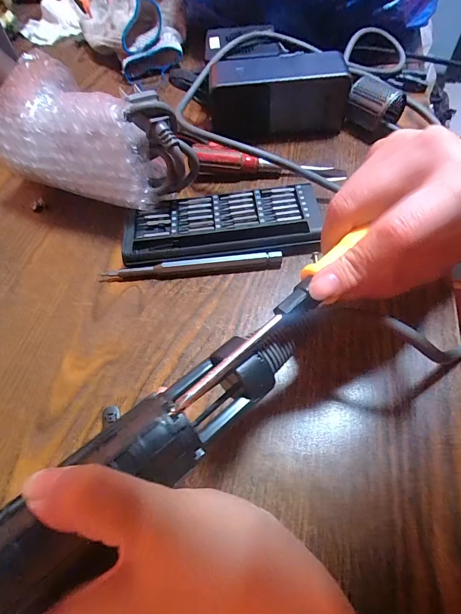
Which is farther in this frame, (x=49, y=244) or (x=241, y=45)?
(x=241, y=45)

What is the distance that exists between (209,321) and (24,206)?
0.213 metres

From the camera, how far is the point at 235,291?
0.254 metres

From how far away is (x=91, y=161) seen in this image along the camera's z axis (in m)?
0.254

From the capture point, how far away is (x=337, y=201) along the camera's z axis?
161 millimetres

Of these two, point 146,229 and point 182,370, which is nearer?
point 182,370

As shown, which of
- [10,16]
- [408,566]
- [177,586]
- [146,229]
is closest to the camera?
[177,586]

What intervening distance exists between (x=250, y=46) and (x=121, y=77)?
181mm

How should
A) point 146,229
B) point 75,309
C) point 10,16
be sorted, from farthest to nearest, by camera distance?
1. point 10,16
2. point 146,229
3. point 75,309

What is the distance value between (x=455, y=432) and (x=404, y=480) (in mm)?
41

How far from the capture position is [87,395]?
217mm

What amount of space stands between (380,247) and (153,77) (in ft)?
1.394

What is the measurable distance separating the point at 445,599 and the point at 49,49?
2.347 feet

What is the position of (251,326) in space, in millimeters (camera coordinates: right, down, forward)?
(14, 14, 237)

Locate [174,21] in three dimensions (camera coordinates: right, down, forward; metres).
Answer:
(-0.080, -0.408, 0.492)

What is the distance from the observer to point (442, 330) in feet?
0.744

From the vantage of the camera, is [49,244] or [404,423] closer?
[404,423]

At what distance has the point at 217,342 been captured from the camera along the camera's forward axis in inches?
9.17

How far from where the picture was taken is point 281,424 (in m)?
0.199

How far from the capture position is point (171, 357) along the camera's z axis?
0.229 m

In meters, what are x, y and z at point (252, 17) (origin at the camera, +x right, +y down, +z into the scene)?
(0.025, -0.323, 0.383)

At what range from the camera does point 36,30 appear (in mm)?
529

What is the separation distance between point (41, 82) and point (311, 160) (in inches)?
9.33
